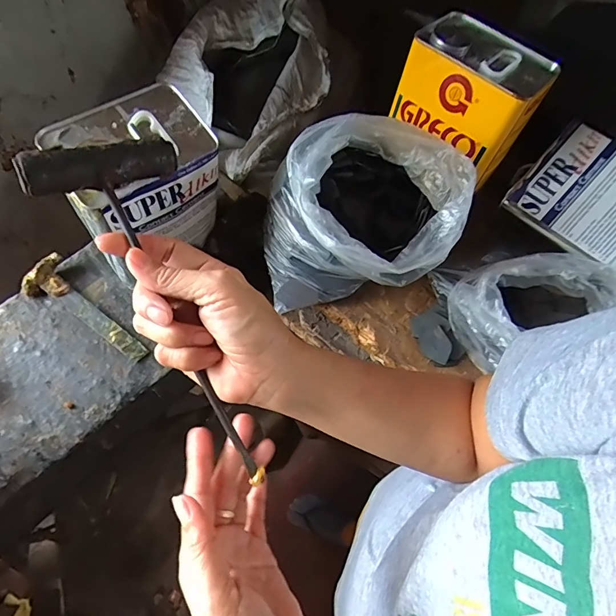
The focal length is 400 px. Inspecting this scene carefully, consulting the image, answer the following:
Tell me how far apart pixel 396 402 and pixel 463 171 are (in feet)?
0.965

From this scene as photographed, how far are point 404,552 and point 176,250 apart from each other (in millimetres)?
284

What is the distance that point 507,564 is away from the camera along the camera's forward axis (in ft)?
0.685

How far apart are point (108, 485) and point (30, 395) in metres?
0.814

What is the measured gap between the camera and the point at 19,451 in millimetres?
493

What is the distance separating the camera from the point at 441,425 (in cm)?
31.0

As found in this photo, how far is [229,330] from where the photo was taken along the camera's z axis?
23.5cm

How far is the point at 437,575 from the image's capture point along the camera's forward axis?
244 mm

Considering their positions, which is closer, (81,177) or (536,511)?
(536,511)

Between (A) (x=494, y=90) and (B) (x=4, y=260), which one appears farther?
(B) (x=4, y=260)

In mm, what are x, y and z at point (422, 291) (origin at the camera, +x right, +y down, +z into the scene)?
(163, -23, 577)

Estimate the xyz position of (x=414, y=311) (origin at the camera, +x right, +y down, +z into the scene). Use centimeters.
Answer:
(14.6, 0.5, 55.6)

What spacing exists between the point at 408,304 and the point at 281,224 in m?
0.209

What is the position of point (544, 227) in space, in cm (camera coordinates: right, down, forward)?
(32.2, -11.0, 55.1)

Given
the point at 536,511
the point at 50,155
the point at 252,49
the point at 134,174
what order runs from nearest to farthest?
the point at 536,511, the point at 50,155, the point at 134,174, the point at 252,49

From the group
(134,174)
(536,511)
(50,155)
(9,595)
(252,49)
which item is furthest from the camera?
(252,49)

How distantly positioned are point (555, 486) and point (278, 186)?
0.386 m

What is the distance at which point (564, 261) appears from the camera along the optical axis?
1.680ft

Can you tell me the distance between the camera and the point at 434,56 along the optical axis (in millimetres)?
478

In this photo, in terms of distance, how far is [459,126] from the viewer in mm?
501

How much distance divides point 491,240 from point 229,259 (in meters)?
0.375

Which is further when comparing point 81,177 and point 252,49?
point 252,49

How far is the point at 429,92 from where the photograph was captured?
50.3 cm
